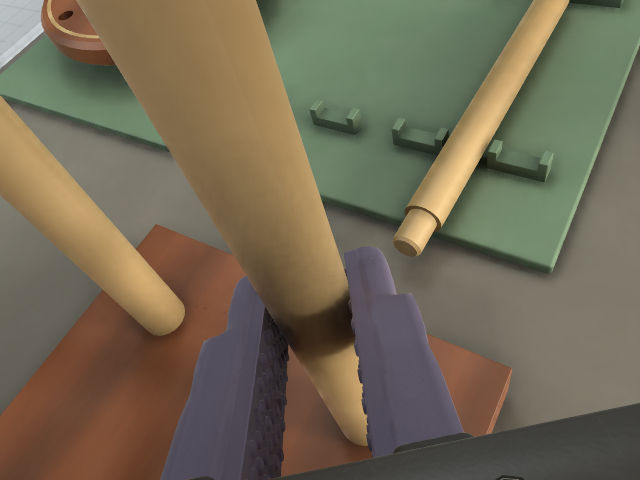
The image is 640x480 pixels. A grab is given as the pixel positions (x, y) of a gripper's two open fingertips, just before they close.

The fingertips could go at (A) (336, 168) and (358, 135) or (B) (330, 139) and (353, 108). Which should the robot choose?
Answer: B

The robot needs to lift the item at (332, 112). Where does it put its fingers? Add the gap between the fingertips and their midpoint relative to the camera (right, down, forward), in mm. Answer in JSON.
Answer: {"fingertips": [[324, 139], [348, 105]], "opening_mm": 32, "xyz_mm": [11, -76, 344]}

